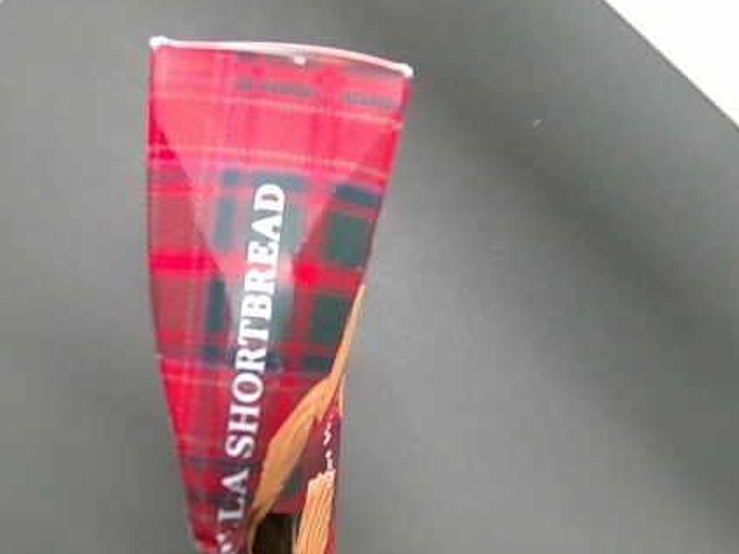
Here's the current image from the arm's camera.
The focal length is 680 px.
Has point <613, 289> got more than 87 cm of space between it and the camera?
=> No.
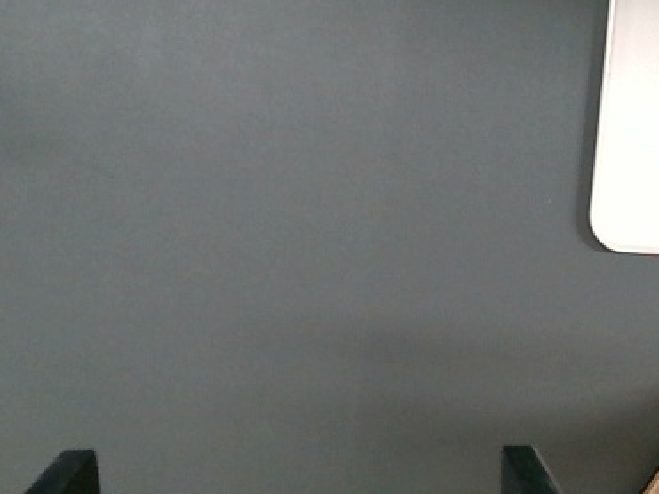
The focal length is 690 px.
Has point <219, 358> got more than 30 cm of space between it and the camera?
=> Yes.
